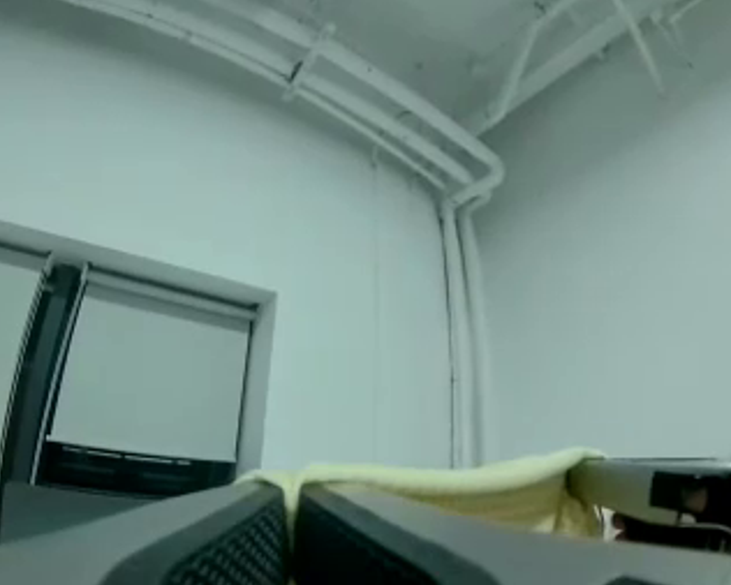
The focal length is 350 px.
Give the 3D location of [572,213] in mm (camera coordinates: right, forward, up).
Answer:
(1165, 1878, 436)

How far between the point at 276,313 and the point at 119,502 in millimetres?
823

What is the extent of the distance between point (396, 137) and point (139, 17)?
4.417ft

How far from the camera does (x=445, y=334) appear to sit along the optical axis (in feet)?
6.231

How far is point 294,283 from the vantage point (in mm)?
1377

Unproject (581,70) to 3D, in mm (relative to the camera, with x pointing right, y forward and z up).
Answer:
(1471, 1999, 1434)

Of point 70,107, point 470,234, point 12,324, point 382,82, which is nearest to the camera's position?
point 12,324

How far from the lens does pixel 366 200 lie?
1.838 m

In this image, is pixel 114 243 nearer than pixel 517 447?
Yes

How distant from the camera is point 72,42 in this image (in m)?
1.022

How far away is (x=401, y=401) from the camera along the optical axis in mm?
1550

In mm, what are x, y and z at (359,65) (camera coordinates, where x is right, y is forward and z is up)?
(9, 1427, 1009)

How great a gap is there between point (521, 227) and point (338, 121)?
125.2 centimetres

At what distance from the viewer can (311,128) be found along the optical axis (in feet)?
5.790

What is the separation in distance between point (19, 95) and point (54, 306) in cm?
86.1

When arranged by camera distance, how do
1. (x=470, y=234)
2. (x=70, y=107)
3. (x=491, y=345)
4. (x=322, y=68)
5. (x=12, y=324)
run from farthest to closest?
(x=470, y=234), (x=491, y=345), (x=322, y=68), (x=70, y=107), (x=12, y=324)

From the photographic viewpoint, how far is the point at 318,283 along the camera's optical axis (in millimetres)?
1451

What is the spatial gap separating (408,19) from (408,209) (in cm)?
117.6

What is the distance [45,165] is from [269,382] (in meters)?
1.127

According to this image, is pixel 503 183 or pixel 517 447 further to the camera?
pixel 503 183

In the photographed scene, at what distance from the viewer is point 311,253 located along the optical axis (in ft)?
4.857

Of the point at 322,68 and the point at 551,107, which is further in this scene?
the point at 551,107

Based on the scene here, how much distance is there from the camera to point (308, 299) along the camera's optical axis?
1394mm
